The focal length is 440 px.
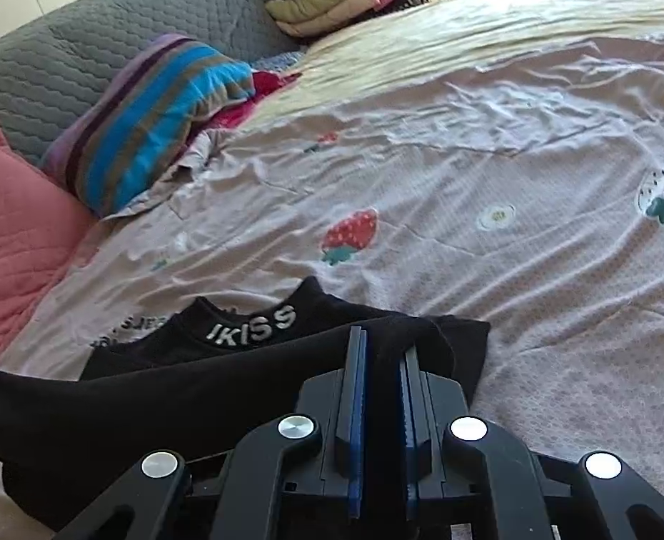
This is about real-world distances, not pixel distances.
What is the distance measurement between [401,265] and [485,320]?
10.1 cm

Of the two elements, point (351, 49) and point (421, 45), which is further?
point (351, 49)

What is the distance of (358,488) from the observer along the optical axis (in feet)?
0.220

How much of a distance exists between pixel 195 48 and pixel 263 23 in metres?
0.792

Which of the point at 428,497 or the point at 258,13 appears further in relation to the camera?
the point at 258,13

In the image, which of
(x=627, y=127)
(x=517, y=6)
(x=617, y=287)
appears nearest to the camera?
(x=617, y=287)

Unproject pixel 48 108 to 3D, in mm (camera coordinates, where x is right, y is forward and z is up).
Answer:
(-780, 945, 407)

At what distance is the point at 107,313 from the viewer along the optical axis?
21.27 inches

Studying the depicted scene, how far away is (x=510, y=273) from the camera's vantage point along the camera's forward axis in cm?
29.6

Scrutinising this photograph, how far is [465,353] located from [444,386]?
0.172m

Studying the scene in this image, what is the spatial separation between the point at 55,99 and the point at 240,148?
0.671 meters

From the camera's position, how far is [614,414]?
0.601 feet

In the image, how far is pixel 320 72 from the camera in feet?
3.692

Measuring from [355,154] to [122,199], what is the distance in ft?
1.757

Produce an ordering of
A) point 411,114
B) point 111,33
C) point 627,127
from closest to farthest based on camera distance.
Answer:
point 627,127
point 411,114
point 111,33

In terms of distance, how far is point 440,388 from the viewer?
0.299 feet

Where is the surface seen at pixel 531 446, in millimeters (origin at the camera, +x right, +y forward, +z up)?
(100, 196, -93)

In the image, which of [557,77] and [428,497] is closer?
[428,497]

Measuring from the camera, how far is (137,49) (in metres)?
1.182

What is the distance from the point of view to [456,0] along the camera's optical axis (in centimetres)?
125.8

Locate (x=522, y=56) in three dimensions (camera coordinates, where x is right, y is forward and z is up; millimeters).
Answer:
(267, 526, 302)

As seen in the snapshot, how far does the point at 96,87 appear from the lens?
106.3cm

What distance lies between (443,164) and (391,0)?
5.046 ft
